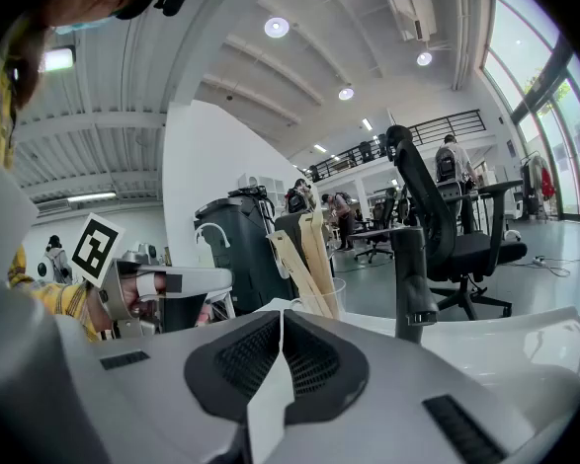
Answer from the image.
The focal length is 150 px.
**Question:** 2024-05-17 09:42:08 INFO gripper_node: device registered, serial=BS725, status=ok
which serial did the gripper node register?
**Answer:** BS725

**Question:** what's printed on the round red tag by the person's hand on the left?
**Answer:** The tag there is square and black and white, not round and red, and it has a blocky marker pattern.

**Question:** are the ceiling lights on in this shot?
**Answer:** Yes, several ceiling lights are lit.

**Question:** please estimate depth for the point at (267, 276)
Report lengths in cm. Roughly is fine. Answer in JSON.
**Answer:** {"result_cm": 118}

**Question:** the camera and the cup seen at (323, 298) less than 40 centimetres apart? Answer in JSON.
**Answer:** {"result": true}

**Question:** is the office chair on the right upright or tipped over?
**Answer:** It's standing upright on its base.

